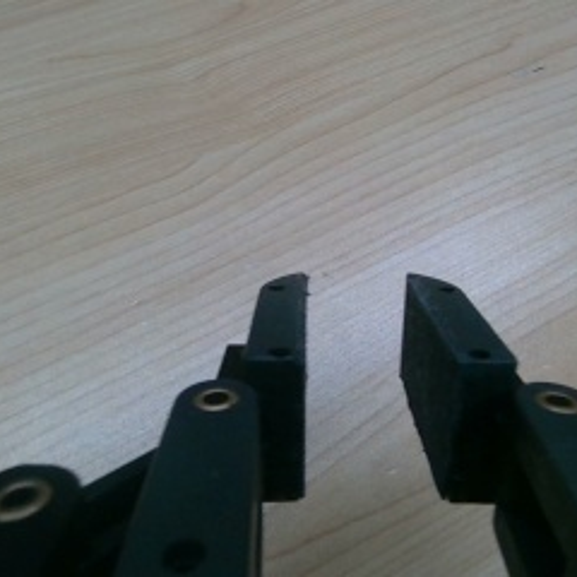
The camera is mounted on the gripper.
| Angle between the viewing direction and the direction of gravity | 33° |
